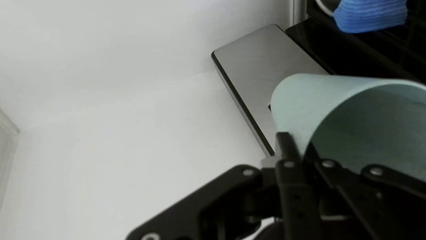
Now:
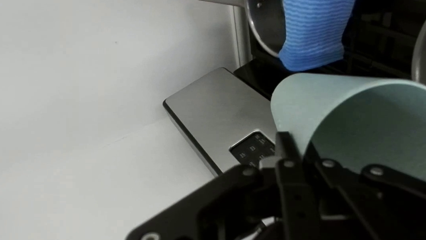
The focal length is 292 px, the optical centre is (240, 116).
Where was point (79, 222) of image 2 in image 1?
[130, 154]
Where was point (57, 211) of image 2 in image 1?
[113, 142]
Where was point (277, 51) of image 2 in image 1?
[332, 9]
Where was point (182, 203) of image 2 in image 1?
on the gripper
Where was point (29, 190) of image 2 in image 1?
[91, 121]
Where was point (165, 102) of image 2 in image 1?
[213, 54]
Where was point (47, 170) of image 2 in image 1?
[107, 106]
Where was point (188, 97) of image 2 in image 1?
[236, 51]
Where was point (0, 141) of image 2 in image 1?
[70, 75]
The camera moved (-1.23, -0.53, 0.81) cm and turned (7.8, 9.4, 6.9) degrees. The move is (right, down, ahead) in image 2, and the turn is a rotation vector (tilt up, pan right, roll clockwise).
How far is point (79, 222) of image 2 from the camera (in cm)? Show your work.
Same point in image 1: (130, 154)
Lens distortion: small
With the camera's turn undone = (130, 154) rotated by (-7.8, -9.4, -6.9) degrees = (75, 218)
Parallax in x = 75 - 79 = -4 px, too small to triangulate
Estimated depth ~ 55.1 cm
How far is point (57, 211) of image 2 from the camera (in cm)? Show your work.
Same point in image 1: (113, 142)
Lens distortion: small
With the camera's turn undone = (113, 142) rotated by (-7.8, -9.4, -6.9) degrees = (54, 207)
Parallax in y = 207 - 211 = -4 px, too small to triangulate
Estimated depth ~ 57.7 cm
